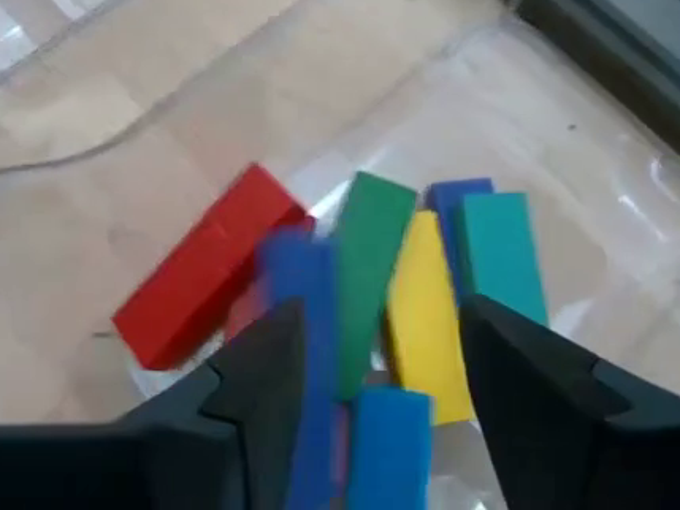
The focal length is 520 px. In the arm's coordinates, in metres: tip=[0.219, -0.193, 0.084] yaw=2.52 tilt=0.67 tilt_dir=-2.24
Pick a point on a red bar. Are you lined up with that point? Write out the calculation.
Red bar: at (205, 263)
Where the gripper would land if lowered straight down: (359, 343)
Gap right in the picture ≈ -0.052 m
Gap up in the picture ≈ 0.026 m
Picture right, in the arm's axes = (cos(yaw), sin(yaw)) = (cos(2.52), sin(2.52)) = (-0.813, 0.582)
Picture up, in the arm's axes = (-sin(yaw), cos(yaw)) = (-0.582, -0.813)
Move = gap right · picture right + gap up · picture up = -0.052 · (-0.813, 0.582) + 0.026 · (-0.582, -0.813) = (0.027, -0.051) m
New position = tip + move = (0.219, -0.193) + (0.027, -0.051) = (0.246, -0.244) m
Length of the move = √(0.027² + (-0.051)²) = 0.058 m
Lined up (within 0.02 m)? 0.058 ≥ 0.02, so no
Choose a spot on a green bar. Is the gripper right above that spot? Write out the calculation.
Green bar: at (370, 249)
Where the gripper would land if lowered straight down: (359, 343)
Gap right in the picture ≈ 0.004 m
Gap up in the picture ≈ 0.032 m
Picture right, in the arm's axes = (cos(yaw), sin(yaw)) = (cos(2.52), sin(2.52)) = (-0.813, 0.582)
Picture up, in the arm's axes = (-sin(yaw), cos(yaw)) = (-0.582, -0.813)
Move = gap right · picture right + gap up · picture up = 0.004 · (-0.813, 0.582) + 0.032 · (-0.582, -0.813) = (-0.022, -0.024) m
New position = tip + move = (0.219, -0.193) + (-0.022, -0.024) = (0.197, -0.217) m
Length of the move = √((-0.022)² + (-0.024)²) = 0.033 m
Lined up (within 0.02 m)? 0.033 ≥ 0.02, so no
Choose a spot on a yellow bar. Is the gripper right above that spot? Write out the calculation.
Yellow bar: at (424, 312)
Where the gripper would land if lowered straight down: (359, 343)
Gap right in the picture ≈ 0.024 m
Gap up in the picture ≈ 0.012 m
Picture right, in the arm's axes = (cos(yaw), sin(yaw)) = (cos(2.52), sin(2.52)) = (-0.813, 0.582)
Picture up, in the arm's axes = (-sin(yaw), cos(yaw)) = (-0.582, -0.813)
Move = gap right · picture right + gap up · picture up = 0.024 · (-0.813, 0.582) + 0.012 · (-0.582, -0.813) = (-0.026, 0.004) m
New position = tip + move = (0.219, -0.193) + (-0.026, 0.004) = (0.193, -0.189) m
Length of the move = √((-0.026)² + 0.004²) = 0.026 m
Lined up (within 0.02 m)? 0.026 ≥ 0.02, so no
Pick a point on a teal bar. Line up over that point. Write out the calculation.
Teal bar: at (496, 258)
Where the gripper would land if lowered straight down: (359, 343)
Gap right in the picture ≈ 0.049 m
Gap up in the picture ≈ 0.031 m
Picture right, in the arm's axes = (cos(yaw), sin(yaw)) = (cos(2.52), sin(2.52)) = (-0.813, 0.582)
Picture up, in the arm's axes = (-sin(yaw), cos(yaw)) = (-0.582, -0.813)
Move = gap right · picture right + gap up · picture up = 0.049 · (-0.813, 0.582) + 0.031 · (-0.582, -0.813) = (-0.058, 0.003) m
New position = tip + move = (0.219, -0.193) + (-0.058, 0.003) = (0.161, -0.190) m
Length of the move = √((-0.058)² + 0.003²) = 0.058 m
Lined up already (within 0.02 m)? 0.058 ≥ 0.02, so no
